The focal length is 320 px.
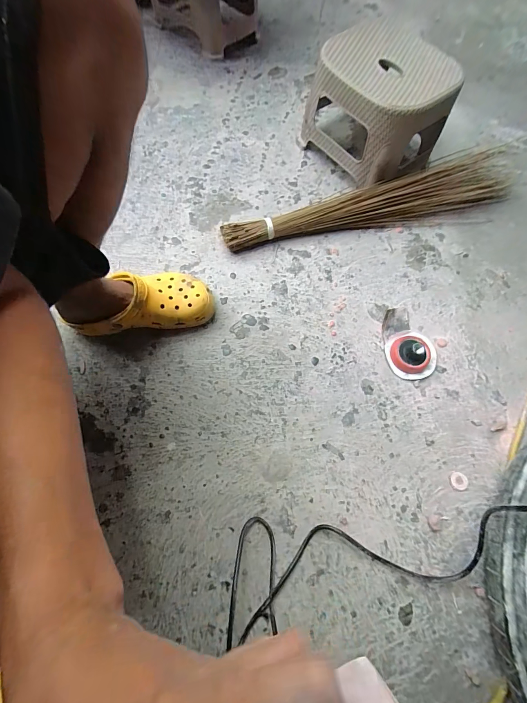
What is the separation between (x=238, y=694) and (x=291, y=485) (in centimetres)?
39.8

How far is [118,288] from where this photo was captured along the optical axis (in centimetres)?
54.6

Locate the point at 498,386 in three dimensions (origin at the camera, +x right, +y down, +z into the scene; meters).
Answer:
(0.432, 0.065, 0.585)

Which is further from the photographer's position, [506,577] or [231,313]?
[231,313]

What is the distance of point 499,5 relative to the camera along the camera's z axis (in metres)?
1.061

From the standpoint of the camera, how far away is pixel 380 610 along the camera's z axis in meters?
0.461

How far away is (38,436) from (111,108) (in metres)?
0.234

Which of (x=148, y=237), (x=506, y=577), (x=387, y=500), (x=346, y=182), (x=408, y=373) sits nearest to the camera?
(x=506, y=577)

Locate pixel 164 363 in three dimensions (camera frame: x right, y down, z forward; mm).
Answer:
(-182, 21, 583)

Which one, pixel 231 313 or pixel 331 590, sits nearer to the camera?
pixel 331 590

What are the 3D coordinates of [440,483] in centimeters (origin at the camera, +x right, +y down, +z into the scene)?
(29.2, 21.7, 52.4)

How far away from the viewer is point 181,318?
0.574 meters

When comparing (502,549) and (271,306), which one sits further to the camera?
(271,306)

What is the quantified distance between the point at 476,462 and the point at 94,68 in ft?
2.227

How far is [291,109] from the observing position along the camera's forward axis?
87.8cm

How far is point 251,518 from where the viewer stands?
496 millimetres

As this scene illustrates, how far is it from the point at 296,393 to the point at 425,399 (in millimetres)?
233

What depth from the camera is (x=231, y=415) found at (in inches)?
21.87

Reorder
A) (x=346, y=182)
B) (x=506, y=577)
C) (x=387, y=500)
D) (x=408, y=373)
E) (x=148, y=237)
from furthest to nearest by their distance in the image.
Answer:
(x=346, y=182) → (x=148, y=237) → (x=408, y=373) → (x=387, y=500) → (x=506, y=577)

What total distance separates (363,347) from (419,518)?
0.296m

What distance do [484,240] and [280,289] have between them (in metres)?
0.474

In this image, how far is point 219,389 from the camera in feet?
1.865

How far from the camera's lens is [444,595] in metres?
0.469
